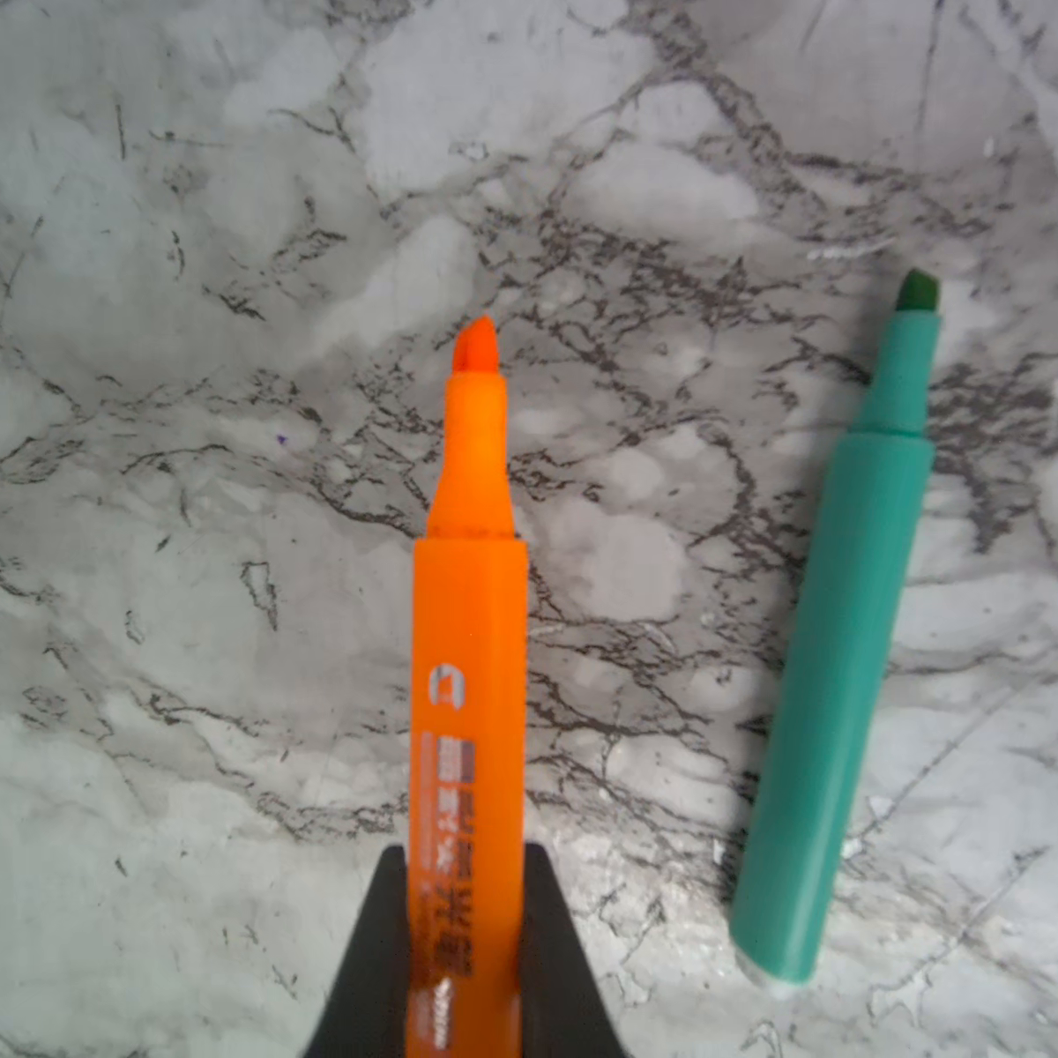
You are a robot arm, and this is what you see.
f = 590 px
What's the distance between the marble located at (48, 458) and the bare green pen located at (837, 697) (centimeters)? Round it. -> 18 centimeters.
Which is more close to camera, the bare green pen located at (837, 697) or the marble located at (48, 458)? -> The bare green pen.
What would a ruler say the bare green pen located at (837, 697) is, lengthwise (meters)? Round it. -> 0.12 meters.
